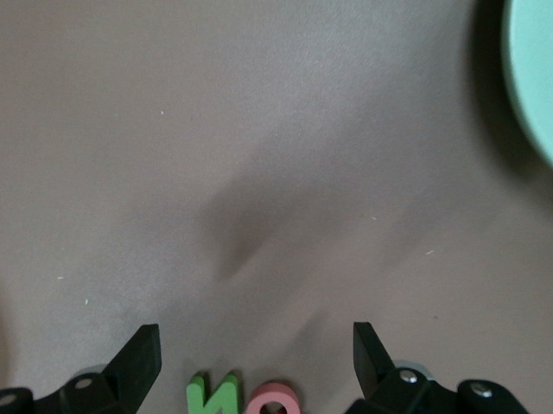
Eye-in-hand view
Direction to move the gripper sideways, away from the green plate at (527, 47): left.
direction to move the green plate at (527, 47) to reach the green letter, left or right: left
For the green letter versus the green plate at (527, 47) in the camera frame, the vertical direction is down.
